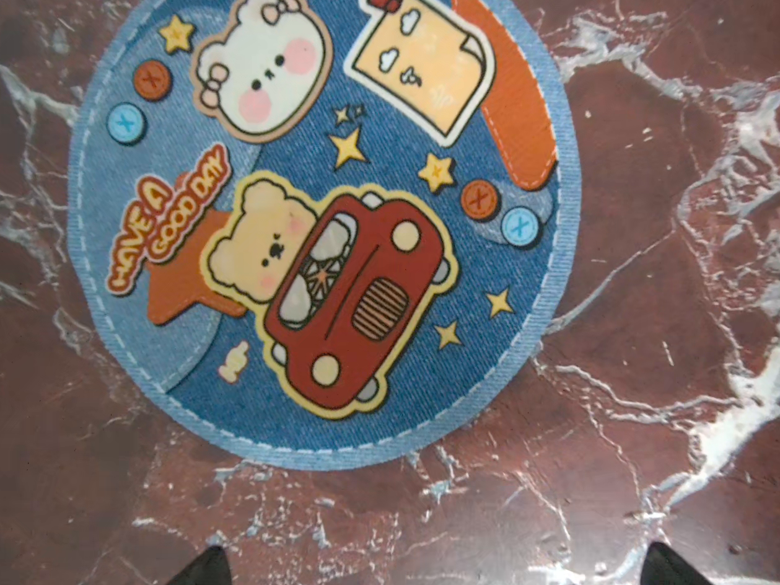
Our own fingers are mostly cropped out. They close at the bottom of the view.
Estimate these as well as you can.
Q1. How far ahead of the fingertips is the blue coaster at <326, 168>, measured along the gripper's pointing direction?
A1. 3.7 in.

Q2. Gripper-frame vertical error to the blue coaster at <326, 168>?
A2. 2.7 in up.

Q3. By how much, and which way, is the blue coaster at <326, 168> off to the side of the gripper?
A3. 1.5 in left.

